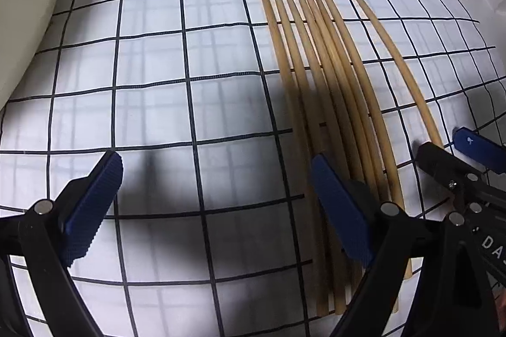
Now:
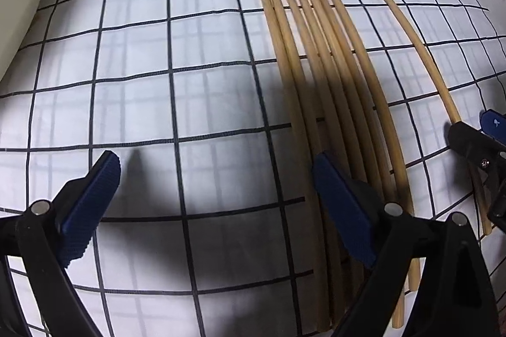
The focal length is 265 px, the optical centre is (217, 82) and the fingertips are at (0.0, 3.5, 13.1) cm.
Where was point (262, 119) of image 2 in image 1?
[271, 124]
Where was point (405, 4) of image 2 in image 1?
[399, 18]
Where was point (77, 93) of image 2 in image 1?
[97, 99]
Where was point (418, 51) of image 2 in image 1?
[399, 67]
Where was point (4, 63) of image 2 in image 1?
[22, 67]
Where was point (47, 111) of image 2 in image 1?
[67, 115]
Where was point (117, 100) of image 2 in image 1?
[138, 106]
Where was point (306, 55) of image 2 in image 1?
[310, 66]
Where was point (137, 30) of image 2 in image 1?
[154, 40]
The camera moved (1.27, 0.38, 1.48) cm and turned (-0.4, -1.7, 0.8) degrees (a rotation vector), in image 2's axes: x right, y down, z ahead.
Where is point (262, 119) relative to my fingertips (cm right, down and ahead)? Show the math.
Same point in image 1: (271, 124)
Lens distortion: small
Corrected for the turn = (271, 124) rotated by (0.4, 1.7, -0.8) degrees = (280, 122)
Disparity in x = 280 − 262 = 18 px
Pixels from centre = 280 − 217 = 63 px
Depth = (focal length × move right − pixels from centre × move ahead) / disparity = (265 × 1.27 − 63 × 1.48) / 18 = (336.55 − 93.24) / 18 = 243.31 / 18 = 13.5 cm
Right of the camera = (x − centre x) × depth / focal length = (262 − 217) × 13.5 / 265 = 2.3 cm
Down from the camera = (y − centre y) × depth / focal length = (119 − 82) × 13.5 / 265 = 1.9 cm
Offset = (right, down, depth) − fingertips = (2.3, 1.9, 13.5) − (0.0, 3.5, 13.1) = (2.3, -1.6, 0.4) cm
Is that point where the fingertips would close? maybe
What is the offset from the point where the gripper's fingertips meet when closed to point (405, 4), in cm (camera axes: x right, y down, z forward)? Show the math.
Same point in image 1: (399, 18)
Lens distortion: too large to triangulate
Depth ≈ 17.3 cm
Right of the camera ≈ 15.6 cm
Down from the camera ≈ -6.5 cm
Offset = (right, down, depth) − fingertips = (15.6, -6.5, 17.3) − (0.0, 3.5, 13.1) = (15.6, -10.0, 4.2) cm
Is that point where the fingertips would close? no
